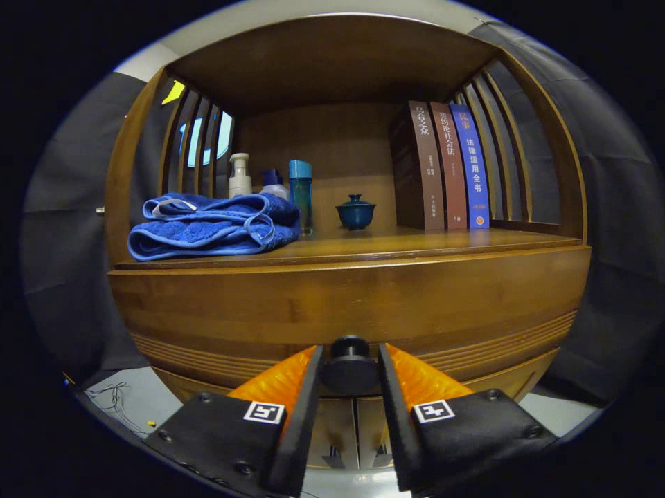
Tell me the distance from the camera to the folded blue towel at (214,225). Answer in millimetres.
190 mm
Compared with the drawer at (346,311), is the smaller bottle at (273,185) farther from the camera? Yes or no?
yes
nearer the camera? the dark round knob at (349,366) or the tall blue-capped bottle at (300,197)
the dark round knob
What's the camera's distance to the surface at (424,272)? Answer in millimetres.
138 mm
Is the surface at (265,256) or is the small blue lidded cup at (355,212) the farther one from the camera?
the small blue lidded cup at (355,212)
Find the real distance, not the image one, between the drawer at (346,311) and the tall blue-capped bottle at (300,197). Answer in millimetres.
272 mm
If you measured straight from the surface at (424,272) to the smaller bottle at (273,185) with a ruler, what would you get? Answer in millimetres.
339 mm
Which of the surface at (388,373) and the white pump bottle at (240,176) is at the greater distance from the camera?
the white pump bottle at (240,176)
